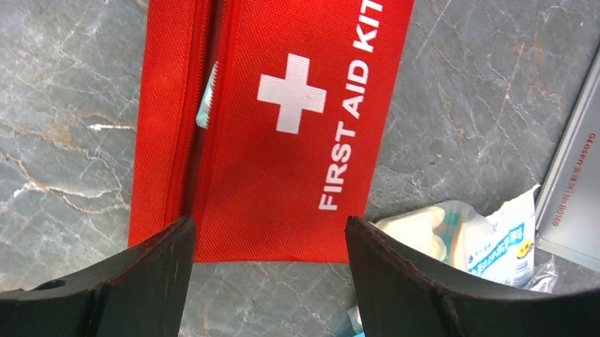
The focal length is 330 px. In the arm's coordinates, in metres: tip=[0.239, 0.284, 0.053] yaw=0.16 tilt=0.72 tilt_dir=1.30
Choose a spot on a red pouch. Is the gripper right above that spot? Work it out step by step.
Red pouch: at (267, 175)
Where the gripper would land: (255, 207)
Gap right in the image: about 0.007 m
Gap up in the image: about 0.016 m
Image right, in the arm's axes = (cos(yaw), sin(yaw)) = (cos(0.16), sin(0.16)) = (0.987, 0.159)
Image up, in the arm's axes = (-sin(yaw), cos(yaw)) = (-0.159, 0.987)
Move = gap right * image right + gap up * image up = 0.007 * (0.987, 0.159) + 0.016 * (-0.159, 0.987) = (0.004, 0.017) m
Target = tip + move = (0.239, 0.284) + (0.004, 0.017) = (0.243, 0.301) m
Length of the move = sqrt(0.004^2 + 0.017^2) = 0.017 m
Lined up (within 0.02 m)? 0.017 < 0.02, so yes
